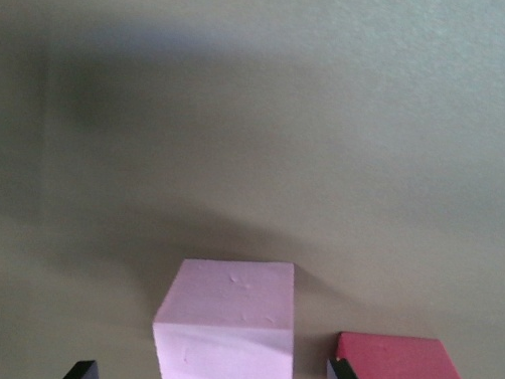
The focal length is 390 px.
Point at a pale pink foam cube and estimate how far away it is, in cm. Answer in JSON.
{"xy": [222, 326], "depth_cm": 17.1}
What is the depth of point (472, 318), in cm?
22.0
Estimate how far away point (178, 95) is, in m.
0.19
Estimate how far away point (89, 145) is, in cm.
20.3
